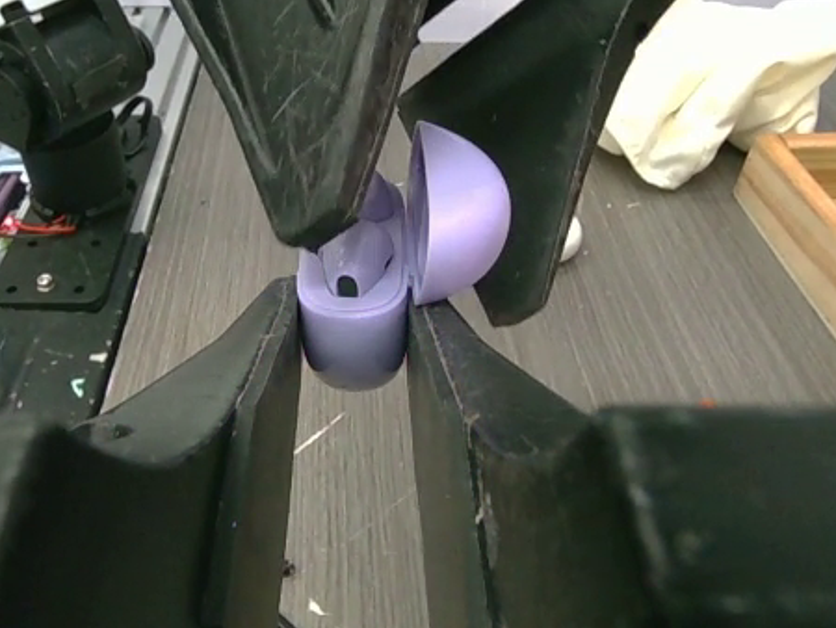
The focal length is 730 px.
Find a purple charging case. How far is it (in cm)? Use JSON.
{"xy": [422, 251], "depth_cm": 12.3}
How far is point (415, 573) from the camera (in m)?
0.319
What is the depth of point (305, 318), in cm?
12.9
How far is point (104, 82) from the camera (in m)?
0.415
